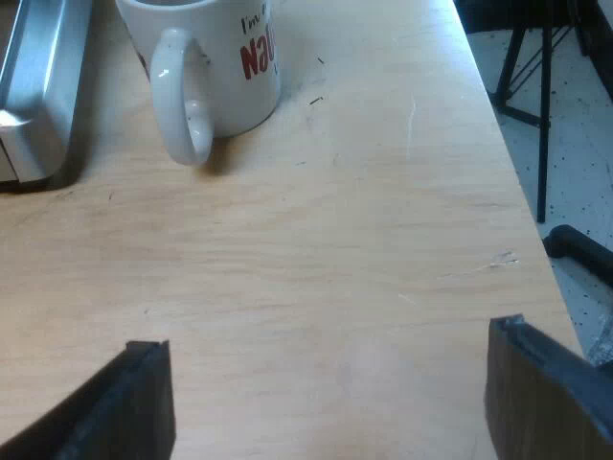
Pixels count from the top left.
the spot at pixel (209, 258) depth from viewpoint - 13 in
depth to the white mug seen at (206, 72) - 13 in
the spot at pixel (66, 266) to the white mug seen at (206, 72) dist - 5 in
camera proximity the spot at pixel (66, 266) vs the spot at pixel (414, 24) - The spot at pixel (66, 266)
